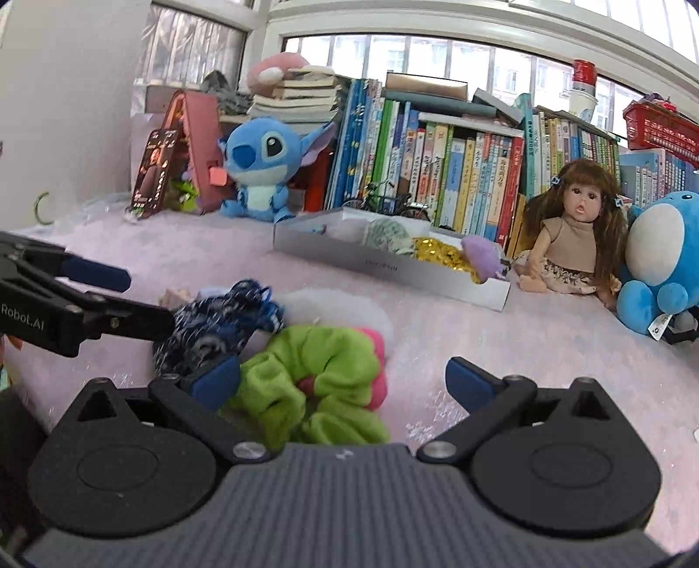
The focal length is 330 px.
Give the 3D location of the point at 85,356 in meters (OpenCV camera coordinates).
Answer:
(-0.191, 0.057, 0.177)

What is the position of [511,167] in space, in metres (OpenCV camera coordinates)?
(0.298, -0.199, 0.508)

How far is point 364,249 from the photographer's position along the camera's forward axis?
372 millimetres

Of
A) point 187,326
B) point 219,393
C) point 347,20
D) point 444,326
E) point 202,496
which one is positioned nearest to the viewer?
point 202,496

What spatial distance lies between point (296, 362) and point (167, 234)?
1.222 feet

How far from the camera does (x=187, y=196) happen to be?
57.0 centimetres

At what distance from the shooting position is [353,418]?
0.142m

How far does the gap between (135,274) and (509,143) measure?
625 millimetres

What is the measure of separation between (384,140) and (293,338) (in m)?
0.517

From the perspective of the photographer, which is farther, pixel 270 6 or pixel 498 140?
pixel 270 6

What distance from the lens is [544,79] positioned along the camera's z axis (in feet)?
2.062

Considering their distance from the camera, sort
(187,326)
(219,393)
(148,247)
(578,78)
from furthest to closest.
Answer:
1. (578,78)
2. (148,247)
3. (187,326)
4. (219,393)

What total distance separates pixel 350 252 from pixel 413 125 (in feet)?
1.131

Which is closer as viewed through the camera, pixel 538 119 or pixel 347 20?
pixel 538 119

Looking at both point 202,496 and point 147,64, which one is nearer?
point 202,496

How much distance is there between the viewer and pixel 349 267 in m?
0.385

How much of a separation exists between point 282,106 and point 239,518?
67.5 centimetres

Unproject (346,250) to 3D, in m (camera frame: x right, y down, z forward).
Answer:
(0.000, -0.034, 0.382)

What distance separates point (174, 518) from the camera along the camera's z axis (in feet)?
0.108

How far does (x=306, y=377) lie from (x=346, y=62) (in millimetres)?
972

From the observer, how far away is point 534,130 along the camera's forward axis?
50.5 centimetres

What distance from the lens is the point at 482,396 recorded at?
0.311 ft

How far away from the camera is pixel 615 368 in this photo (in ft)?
0.782
